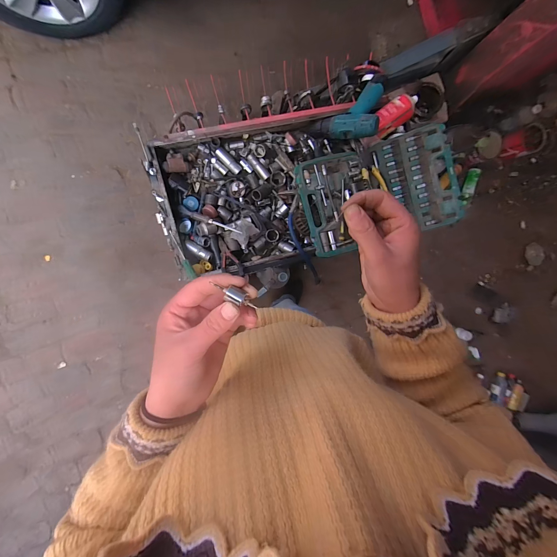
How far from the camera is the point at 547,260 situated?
4.961ft

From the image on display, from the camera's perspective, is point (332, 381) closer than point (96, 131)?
Yes

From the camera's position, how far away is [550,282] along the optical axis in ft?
5.059

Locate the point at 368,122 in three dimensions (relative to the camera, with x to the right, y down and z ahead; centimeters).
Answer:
(20.6, -35.6, 61.3)

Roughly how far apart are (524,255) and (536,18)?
1117mm

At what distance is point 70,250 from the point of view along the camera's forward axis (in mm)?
1256

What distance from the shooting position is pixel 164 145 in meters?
0.646

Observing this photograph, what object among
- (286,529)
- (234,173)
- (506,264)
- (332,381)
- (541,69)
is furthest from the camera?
(506,264)

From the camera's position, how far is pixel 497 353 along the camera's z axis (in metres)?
1.682

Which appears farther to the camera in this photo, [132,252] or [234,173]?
[132,252]

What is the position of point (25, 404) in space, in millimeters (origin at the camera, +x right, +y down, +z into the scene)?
(-1212, 606, 1258)

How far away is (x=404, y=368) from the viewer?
0.317m

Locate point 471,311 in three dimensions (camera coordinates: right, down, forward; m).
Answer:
(1.241, 0.213, 1.714)

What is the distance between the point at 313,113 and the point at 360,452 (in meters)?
0.733

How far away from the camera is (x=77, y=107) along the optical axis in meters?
1.225

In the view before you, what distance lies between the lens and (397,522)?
0.165 meters

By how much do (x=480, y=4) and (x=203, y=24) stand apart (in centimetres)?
133.1

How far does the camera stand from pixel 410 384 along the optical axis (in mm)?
330

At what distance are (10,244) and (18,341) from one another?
0.462m

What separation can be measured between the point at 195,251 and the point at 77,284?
0.969 meters

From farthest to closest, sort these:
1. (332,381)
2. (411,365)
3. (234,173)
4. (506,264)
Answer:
1. (506,264)
2. (234,173)
3. (411,365)
4. (332,381)

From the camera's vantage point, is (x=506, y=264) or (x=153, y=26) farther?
(x=506, y=264)

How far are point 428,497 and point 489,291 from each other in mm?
1788
